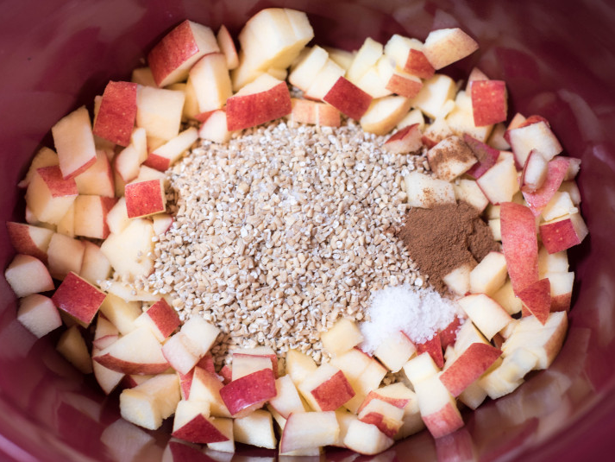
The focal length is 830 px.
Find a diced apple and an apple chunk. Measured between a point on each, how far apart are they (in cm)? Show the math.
Diced apple: at (270, 42), depth ≈ 33.3 cm
Apple chunk: at (74, 142), depth ≈ 32.1 cm
Offset across the image ≈ 8.5 cm
Depth offset = 33.3 − 32.1 = 1.2 cm
Straight-line distance = √(offset across the image² + depth offset²) = √(8.5² + 1.2²) = 8.6 cm
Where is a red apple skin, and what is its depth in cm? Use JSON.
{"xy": [519, 243], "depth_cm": 31.8}
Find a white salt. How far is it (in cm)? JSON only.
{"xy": [405, 315], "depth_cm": 31.9}
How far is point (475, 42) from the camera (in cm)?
33.4
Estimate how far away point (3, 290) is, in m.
0.308
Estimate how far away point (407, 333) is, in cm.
32.1
